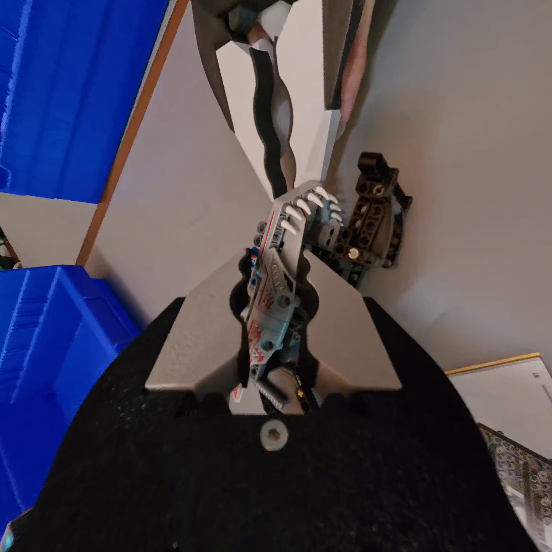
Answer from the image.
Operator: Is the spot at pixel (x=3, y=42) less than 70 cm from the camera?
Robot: yep
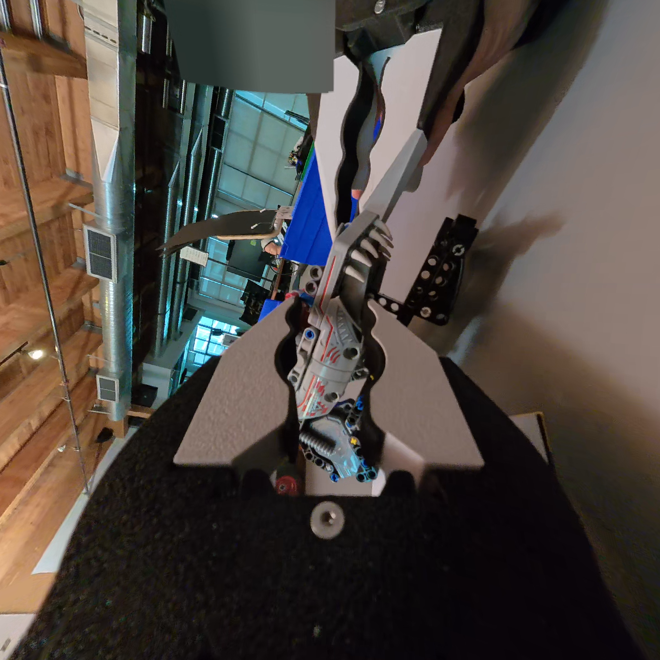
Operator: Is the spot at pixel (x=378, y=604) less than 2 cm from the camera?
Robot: nope
